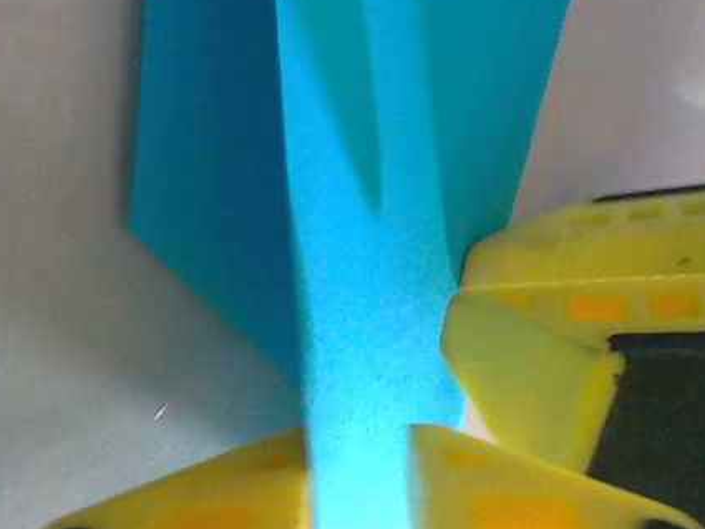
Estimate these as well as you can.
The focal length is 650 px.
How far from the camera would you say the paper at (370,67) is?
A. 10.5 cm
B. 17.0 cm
A
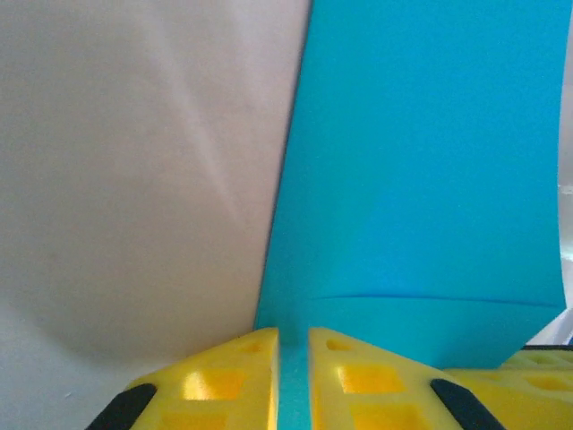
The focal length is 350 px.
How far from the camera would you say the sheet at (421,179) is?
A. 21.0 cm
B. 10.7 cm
B
